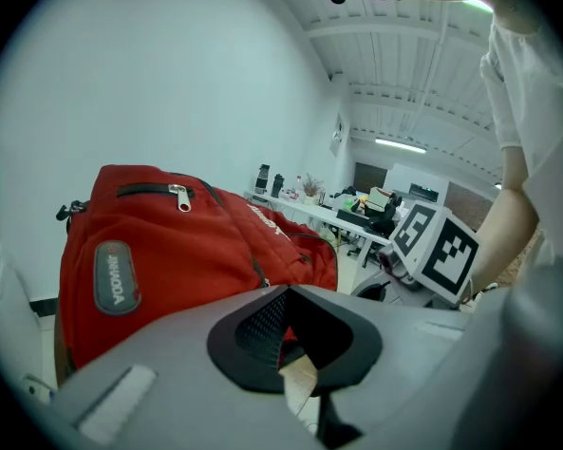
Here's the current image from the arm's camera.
Q: From the camera, how far is pixel column 240, row 227? Tell me briefly.
A: Maybe 18.1 cm.
Q: Judging from the image, how far is pixel column 382, row 128 from pixel column 240, row 227? Answer in a sentence.
A: My estimate is 391.3 cm.
Q: Which is nearer to the camera, would you say: pixel column 392, row 130 or pixel column 371, row 107? Tell me briefly.
A: Pixel column 371, row 107, it seems.
Q: Need to know the nearer one: pixel column 215, row 190 or pixel column 382, row 128. Tell me briefly.
A: Pixel column 215, row 190, by the look of it.
Q: Please tell me the depth of pixel column 211, row 111 as seen from the camera. Answer in a sentence.
A: The depth is 67.9 cm.
Q: Give me the range from the camera to pixel column 236, row 286. Tell me briefly.
A: Roughly 10.6 cm from the viewpoint.
